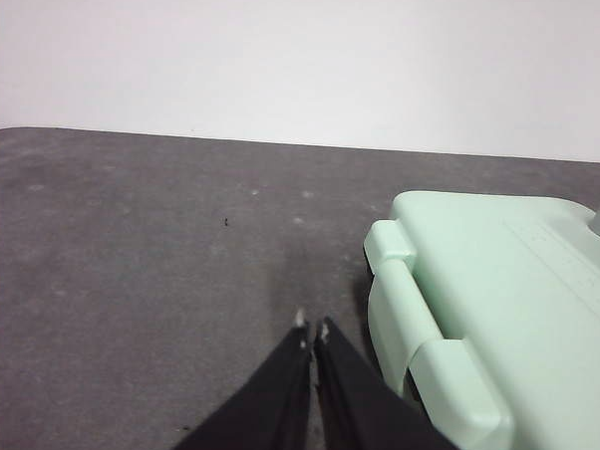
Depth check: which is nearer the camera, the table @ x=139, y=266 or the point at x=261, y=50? I'd say the table @ x=139, y=266.
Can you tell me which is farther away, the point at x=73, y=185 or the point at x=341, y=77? Probably the point at x=341, y=77.
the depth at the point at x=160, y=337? It's roughly 12 inches from the lens.
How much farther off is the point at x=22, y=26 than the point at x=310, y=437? Just about 14 inches.
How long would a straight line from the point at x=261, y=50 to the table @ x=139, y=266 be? 15 inches
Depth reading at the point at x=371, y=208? 21 inches.
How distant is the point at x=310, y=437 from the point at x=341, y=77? The distance is about 21 inches.
